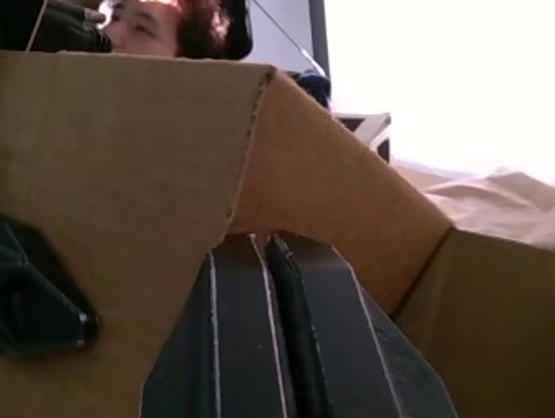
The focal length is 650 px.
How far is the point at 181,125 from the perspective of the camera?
0.340 feet

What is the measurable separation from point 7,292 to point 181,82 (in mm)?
61

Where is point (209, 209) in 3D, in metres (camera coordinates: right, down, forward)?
(-0.011, 0.000, 0.099)

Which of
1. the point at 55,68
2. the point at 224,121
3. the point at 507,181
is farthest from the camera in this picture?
the point at 507,181

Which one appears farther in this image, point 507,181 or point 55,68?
point 507,181

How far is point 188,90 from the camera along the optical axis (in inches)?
4.05

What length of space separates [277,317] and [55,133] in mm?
84

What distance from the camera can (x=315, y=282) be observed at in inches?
3.04

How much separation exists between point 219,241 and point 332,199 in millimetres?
38

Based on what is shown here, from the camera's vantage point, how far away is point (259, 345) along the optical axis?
0.065 metres

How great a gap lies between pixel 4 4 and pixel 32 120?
0.049 m

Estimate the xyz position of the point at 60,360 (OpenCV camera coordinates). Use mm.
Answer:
(-44, 31, 128)

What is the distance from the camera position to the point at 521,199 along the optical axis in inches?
25.49

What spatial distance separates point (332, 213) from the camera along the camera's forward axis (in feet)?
0.430

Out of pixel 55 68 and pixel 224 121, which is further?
pixel 55 68

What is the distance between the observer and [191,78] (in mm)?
102

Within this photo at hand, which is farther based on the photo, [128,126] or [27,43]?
[27,43]

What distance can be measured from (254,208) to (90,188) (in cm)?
3.4

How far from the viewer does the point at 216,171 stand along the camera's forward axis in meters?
0.099

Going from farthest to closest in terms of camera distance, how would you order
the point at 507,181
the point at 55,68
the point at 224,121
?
the point at 507,181
the point at 55,68
the point at 224,121

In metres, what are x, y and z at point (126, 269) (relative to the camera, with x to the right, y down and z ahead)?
(-0.027, 0.011, 0.112)

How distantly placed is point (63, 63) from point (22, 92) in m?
0.021

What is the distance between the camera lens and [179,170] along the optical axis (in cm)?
10.4
